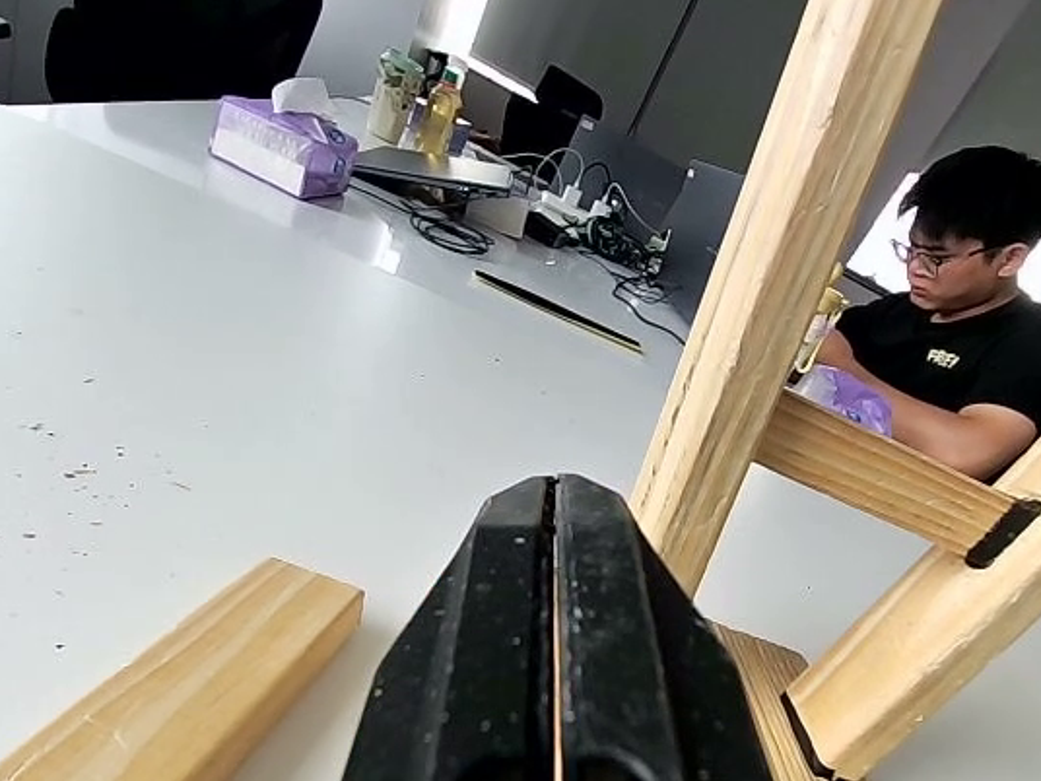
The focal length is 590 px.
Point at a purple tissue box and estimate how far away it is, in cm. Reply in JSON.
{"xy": [305, 154], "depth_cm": 57.9}
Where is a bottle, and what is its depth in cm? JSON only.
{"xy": [434, 133], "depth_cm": 111.0}
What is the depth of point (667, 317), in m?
0.951
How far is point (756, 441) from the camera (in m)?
0.163
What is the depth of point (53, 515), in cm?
19.3
